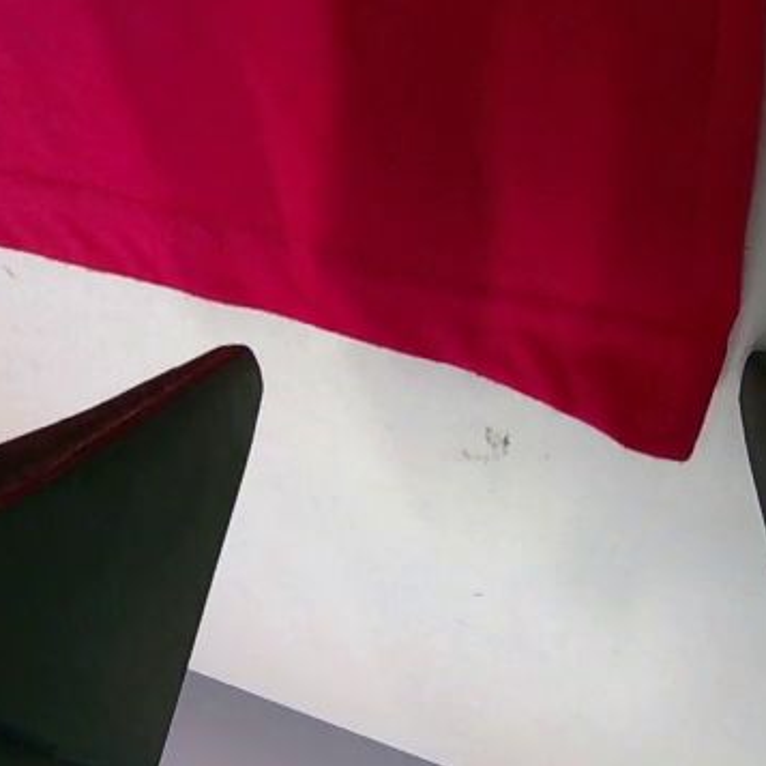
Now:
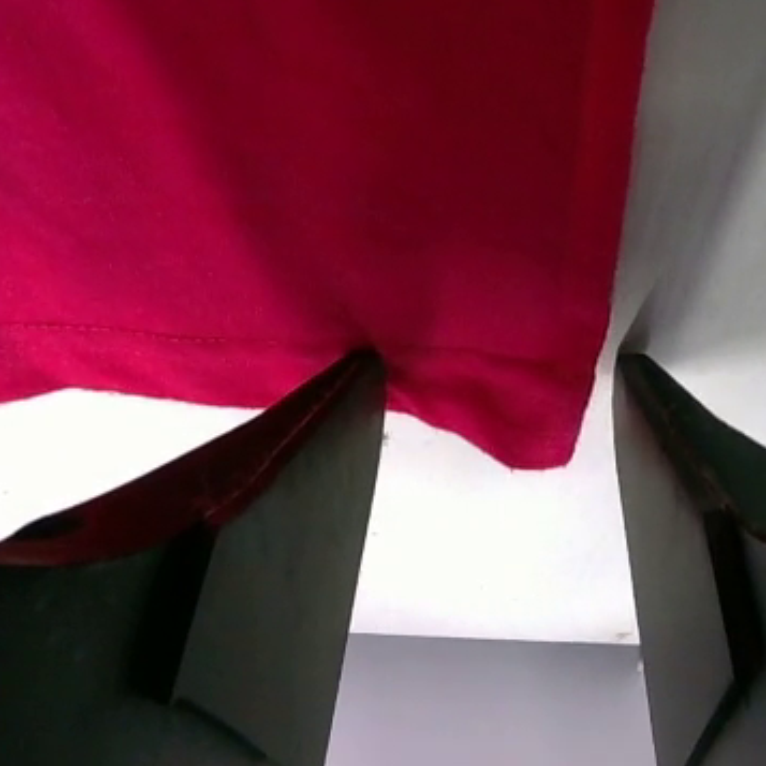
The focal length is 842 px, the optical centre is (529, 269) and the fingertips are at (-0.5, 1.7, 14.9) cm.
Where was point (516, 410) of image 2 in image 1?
[624, 377]
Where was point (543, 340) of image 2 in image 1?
[658, 294]
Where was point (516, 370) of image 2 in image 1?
[620, 327]
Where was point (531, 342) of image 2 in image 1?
[637, 295]
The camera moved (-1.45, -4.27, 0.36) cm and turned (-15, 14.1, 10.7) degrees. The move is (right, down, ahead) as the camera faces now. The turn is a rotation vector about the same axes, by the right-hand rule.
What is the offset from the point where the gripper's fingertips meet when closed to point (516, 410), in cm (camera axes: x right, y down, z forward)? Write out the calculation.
In image 1: (624, 377)
Lens distortion: small
Without the rotation = (624, 377) rotated by (15, -14.1, -10.7) degrees = (413, 155)
Disparity in y = 155 - 410 = -255 px
Pixels from centre = 155 - 269 = -114 px
Depth = (focal length * move down - pixels from centre * move ahead) / disparity = (842 * (-4.27) - (-114) * 0.36) / (-255) = (-3595.34 - (-41.04)) / (-255) = -3554.3 / (-255) = 13.9 cm
Right of the camera = (x - centre x) * depth / focal length = (516 - 529) * 13.9 / 842 = -0.2 cm
Down from the camera = (y - centre y) * depth / focal length = (410 - 269) * 13.9 / 842 = 2.3 cm
From the fingertips = (right, down, depth) - fingertips = (-0.2, 2.3, 13.9) - (-0.5, 1.7, 14.9) = (0.3, 0.6, -1.0) cm
Would closing now pinch that exact spot? yes
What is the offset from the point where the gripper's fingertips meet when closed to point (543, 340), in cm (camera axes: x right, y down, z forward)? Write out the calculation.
In image 1: (658, 294)
Lens distortion: small
Without the rotation = (658, 294) rotated by (15, -14.1, -10.7) degrees = (432, 65)
Disparity in y = 65 - 340 = -275 px
Pixels from centre = 65 - 269 = -204 px
Depth = (focal length * move down - pixels from centre * move ahead) / disparity = (842 * (-4.27) - (-204) * 0.36) / (-275) = (-3595.34 - (-73.44)) / (-275) = -3521.9 / (-275) = 12.8 cm
Right of the camera = (x - centre x) * depth / focal length = (543 - 529) * 12.8 / 842 = 0.2 cm
Down from the camera = (y - centre y) * depth / focal length = (340 - 269) * 12.8 / 842 = 1.1 cm
From the fingertips = (right, down, depth) - fingertips = (0.2, 1.1, 12.8) - (-0.5, 1.7, 14.9) = (0.7, -0.6, -2.1) cm
Would closing now pinch that exact spot? no
